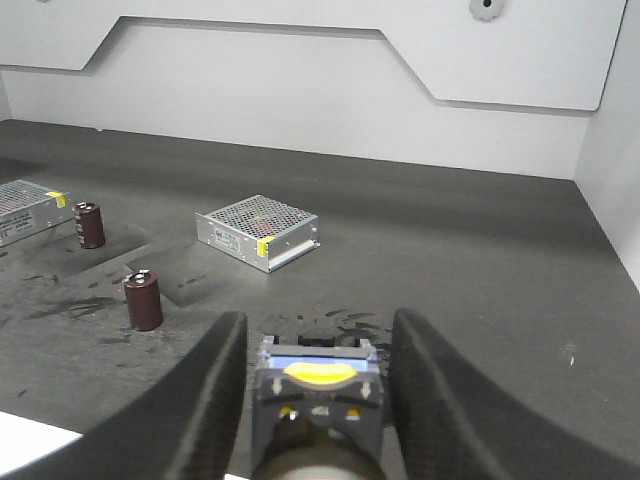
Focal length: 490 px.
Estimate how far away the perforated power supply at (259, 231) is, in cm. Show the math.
Physical size ≈ 13.4 cm
Edge pixels: (209, 214), (309, 249)
Apparent size = sqrt((309 - 209)^2 + (249 - 214)^2) = 106 px
Distance from the camera = focal length * physical size / apparent size = 490 * 13.4 / 106 = 61.9 cm
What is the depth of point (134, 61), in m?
1.027
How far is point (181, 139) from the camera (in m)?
1.064
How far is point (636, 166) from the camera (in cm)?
62.6
